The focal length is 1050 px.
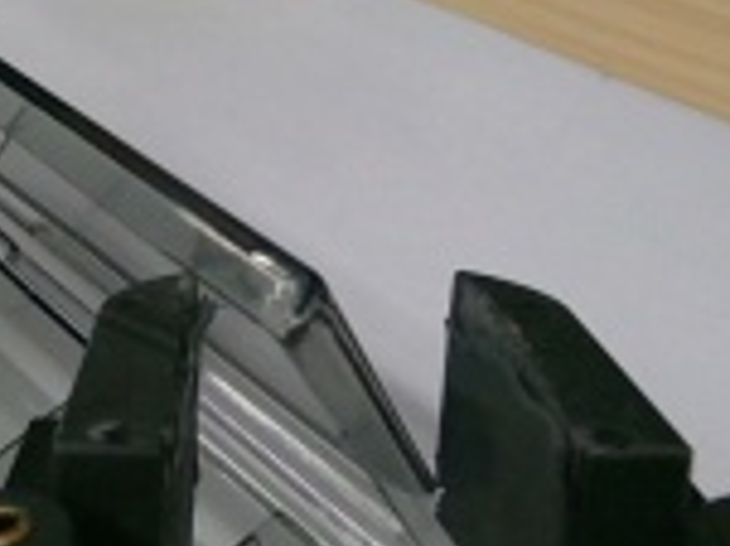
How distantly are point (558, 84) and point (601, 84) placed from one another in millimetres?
13

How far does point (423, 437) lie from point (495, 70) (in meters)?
0.147

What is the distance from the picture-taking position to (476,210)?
315mm

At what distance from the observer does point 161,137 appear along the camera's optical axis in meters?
0.349

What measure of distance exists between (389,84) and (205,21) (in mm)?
82

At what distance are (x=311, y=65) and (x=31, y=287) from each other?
15.8 centimetres

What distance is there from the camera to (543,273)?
29.7cm

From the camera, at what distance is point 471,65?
36.2cm

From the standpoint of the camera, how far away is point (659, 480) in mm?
72

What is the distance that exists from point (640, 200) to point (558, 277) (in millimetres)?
38

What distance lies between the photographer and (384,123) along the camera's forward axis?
345 mm

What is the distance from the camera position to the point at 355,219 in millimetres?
316

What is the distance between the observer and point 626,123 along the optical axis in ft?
1.103

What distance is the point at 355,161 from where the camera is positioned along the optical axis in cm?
33.4

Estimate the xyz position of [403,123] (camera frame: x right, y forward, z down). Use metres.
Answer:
(0.011, 0.344, -0.048)

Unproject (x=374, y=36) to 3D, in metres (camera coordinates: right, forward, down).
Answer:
(0.002, 0.377, -0.084)

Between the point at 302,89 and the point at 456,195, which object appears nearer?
the point at 456,195

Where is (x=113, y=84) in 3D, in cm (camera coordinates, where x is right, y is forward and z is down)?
(-9.1, 37.2, -6.8)
